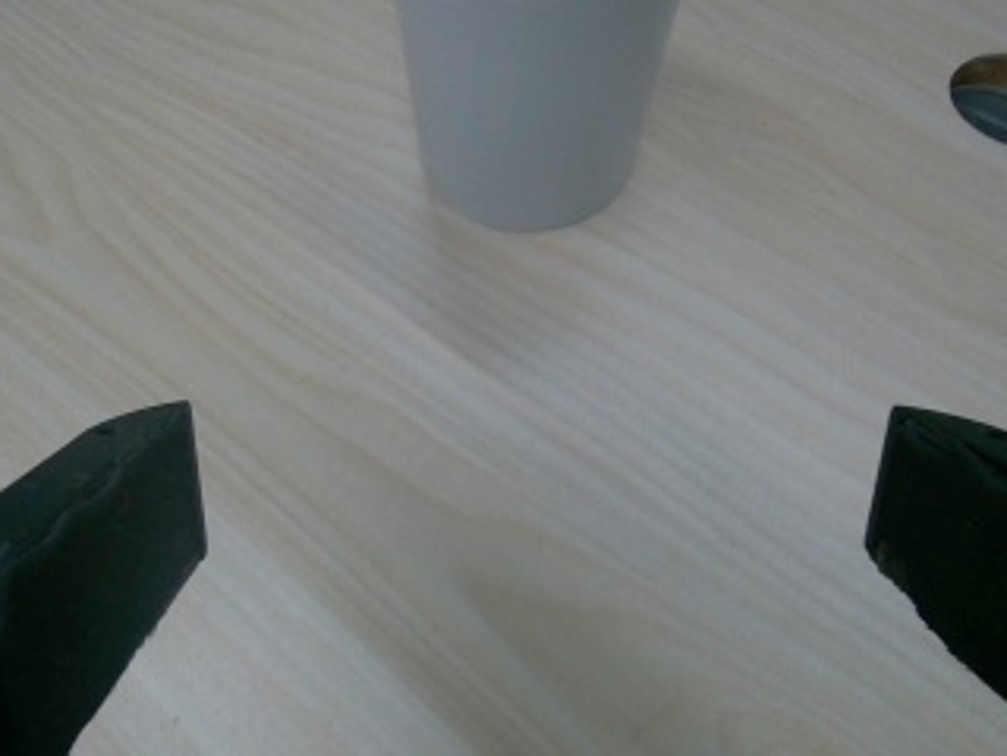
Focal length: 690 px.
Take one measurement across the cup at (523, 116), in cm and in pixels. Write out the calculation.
True span ≈ 7.3 cm
Opposite edges: (416, 116), (643, 116)
Span in the image = 643 - 416 = 227 px
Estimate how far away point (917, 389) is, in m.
0.218
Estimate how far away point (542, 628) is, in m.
0.192
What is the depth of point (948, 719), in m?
0.179
